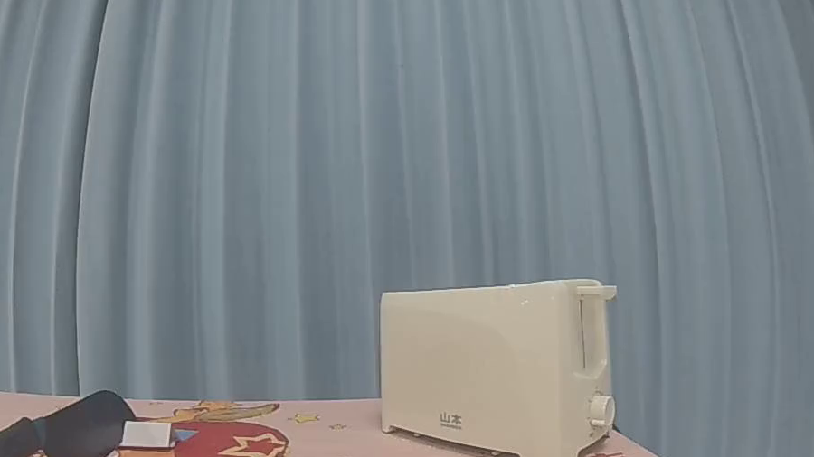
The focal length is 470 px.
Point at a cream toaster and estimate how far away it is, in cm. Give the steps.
Location: (482, 367)
Edges: (497, 286), (497, 451)
Size in pixels = 451 - 286 = 165 px
Actual size ≈ 14.3 cm
Distance = focal length * actual size / size in pixels = 470 * 14.3 / 165 = 40.7 cm
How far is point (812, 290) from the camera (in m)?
1.126
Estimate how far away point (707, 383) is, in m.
1.145
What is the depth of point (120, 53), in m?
1.189
